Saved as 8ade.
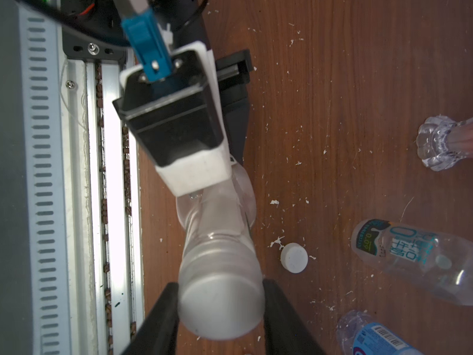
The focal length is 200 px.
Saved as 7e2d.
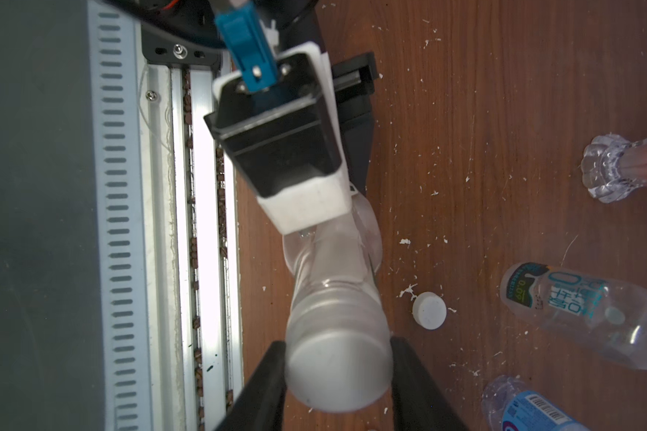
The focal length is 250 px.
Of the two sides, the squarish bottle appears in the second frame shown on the right.
